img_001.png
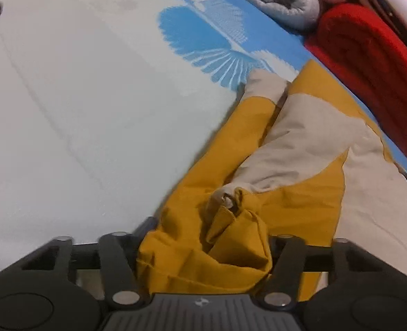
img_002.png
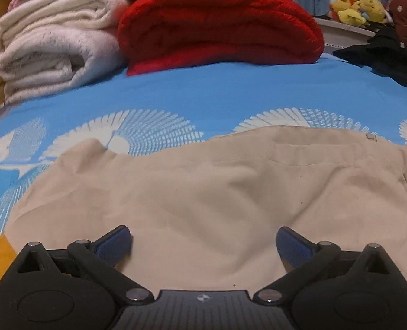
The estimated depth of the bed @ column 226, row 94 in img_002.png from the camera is 379 mm.
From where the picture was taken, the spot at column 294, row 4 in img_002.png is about 424 mm away.
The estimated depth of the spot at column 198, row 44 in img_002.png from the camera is 505 mm.
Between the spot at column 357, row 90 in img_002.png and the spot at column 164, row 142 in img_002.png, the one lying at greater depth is the spot at column 357, row 90 in img_002.png.
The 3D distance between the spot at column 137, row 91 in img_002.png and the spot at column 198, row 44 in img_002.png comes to 206 mm.
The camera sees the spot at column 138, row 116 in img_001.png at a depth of 232 mm.
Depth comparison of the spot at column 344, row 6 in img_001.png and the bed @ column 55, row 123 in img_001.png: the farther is the spot at column 344, row 6 in img_001.png.
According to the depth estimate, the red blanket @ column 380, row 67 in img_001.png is 560 mm from the camera.
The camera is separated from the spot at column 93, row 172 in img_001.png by 183 mm.
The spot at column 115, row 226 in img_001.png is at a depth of 171 mm.
